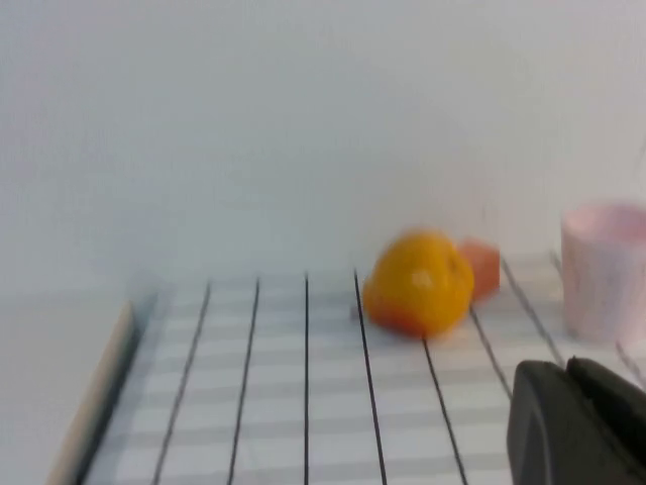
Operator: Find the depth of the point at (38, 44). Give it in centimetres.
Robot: Roughly 50.9 centimetres.
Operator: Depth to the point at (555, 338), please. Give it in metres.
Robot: Roughly 0.503 metres.
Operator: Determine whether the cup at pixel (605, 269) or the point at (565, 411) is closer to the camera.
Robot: The point at (565, 411).
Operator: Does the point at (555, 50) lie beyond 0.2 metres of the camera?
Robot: Yes.
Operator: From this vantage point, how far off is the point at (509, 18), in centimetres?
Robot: Roughly 52.4 centimetres.
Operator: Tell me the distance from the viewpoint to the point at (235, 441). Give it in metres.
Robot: Roughly 0.428 metres.
